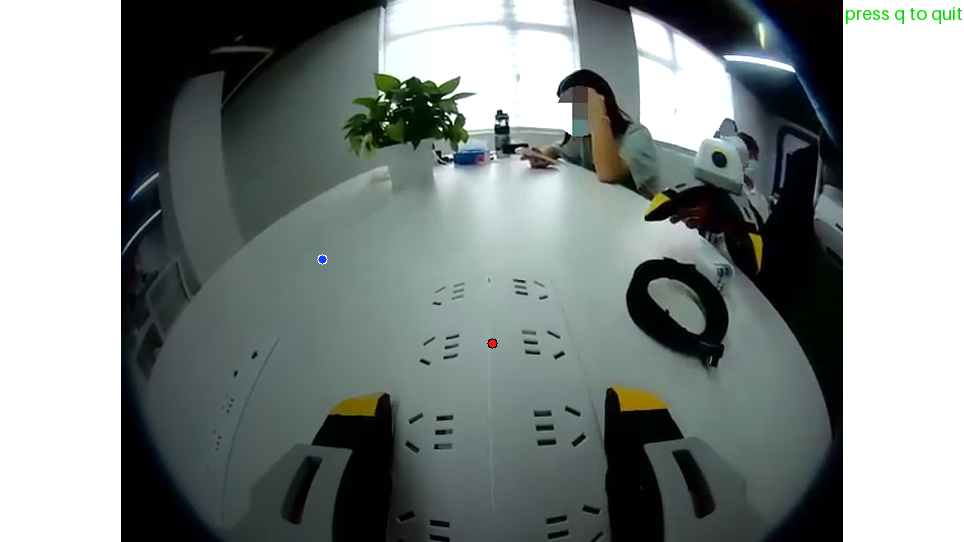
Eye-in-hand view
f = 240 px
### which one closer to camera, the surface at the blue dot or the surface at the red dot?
the surface at the red dot

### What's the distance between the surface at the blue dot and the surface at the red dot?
29.4 cm

